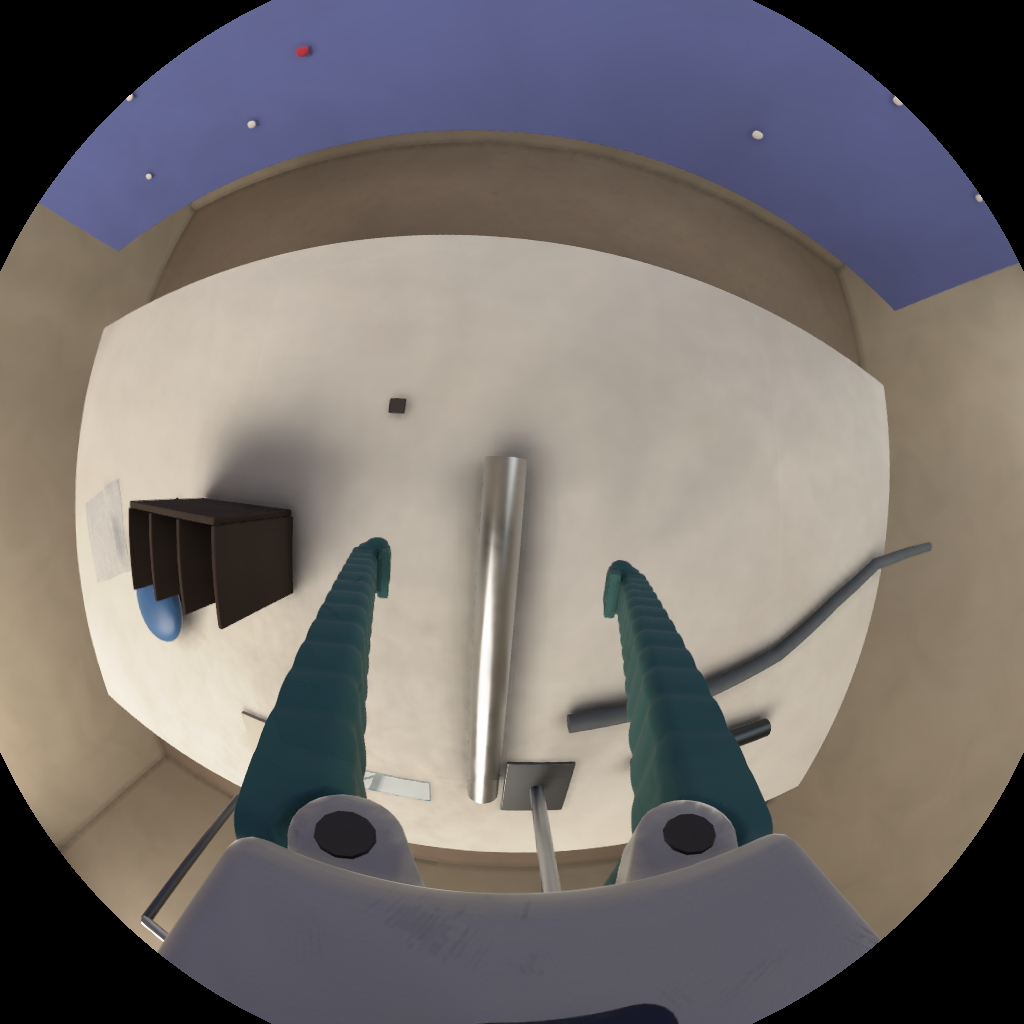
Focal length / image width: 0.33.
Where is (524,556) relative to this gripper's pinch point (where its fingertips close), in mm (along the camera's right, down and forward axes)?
(26, -7, 80)

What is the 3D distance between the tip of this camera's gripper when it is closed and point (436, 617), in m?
0.13

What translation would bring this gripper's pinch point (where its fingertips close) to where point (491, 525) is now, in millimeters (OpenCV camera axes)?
(-8, -44, 35)

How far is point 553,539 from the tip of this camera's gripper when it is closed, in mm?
103

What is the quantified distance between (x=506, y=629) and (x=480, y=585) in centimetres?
5.5

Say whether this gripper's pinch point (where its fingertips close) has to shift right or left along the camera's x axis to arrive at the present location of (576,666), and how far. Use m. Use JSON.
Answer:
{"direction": "right", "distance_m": 0.092}

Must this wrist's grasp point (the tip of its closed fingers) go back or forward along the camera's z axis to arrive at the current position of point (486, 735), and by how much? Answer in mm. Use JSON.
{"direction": "forward", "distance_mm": 46}

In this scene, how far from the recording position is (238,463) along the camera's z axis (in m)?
0.35

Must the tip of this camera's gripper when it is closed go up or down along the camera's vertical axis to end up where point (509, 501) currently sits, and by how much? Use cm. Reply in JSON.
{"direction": "up", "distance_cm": 6.7}

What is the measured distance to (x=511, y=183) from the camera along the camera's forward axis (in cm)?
101.9

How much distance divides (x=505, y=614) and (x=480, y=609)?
0.03 m

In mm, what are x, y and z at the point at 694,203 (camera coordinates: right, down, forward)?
(937, -1584, 1053)

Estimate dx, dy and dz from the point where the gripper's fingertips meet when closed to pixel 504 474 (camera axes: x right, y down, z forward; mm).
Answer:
(5, -93, 31)

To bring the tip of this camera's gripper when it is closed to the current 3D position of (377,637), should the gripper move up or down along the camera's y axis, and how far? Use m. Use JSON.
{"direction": "down", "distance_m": 0.096}

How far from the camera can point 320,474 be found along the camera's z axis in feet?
1.19

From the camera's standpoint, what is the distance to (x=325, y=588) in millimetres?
370

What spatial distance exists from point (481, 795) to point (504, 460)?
0.44 meters

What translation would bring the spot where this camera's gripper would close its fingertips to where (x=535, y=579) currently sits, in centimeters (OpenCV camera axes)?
(3.9, 1.9, 8.2)

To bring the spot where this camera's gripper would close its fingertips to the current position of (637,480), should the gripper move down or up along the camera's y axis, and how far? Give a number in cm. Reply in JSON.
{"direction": "up", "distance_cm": 9.4}

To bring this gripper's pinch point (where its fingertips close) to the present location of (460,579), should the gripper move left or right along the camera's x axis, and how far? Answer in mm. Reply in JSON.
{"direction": "left", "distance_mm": 46}
